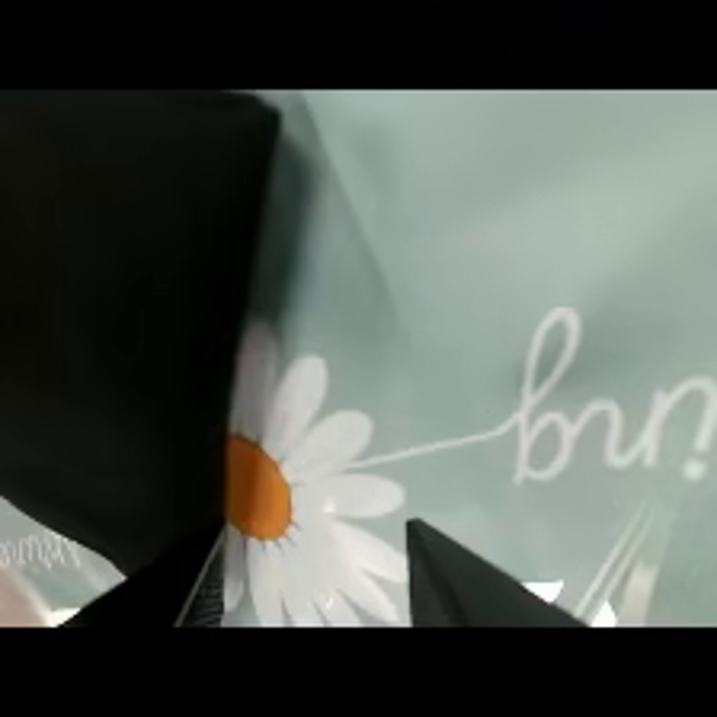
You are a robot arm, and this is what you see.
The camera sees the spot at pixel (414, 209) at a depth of 16.8 cm.
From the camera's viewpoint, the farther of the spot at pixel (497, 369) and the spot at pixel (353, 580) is the spot at pixel (353, 580).
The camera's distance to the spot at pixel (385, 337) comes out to 18.7 cm.
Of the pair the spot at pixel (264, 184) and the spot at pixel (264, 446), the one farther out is the spot at pixel (264, 446).
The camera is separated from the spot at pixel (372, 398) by 19.7 cm.
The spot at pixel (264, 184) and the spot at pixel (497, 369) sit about 7.6 cm from each other.
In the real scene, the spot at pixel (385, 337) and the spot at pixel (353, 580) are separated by 8.7 cm, point to point.
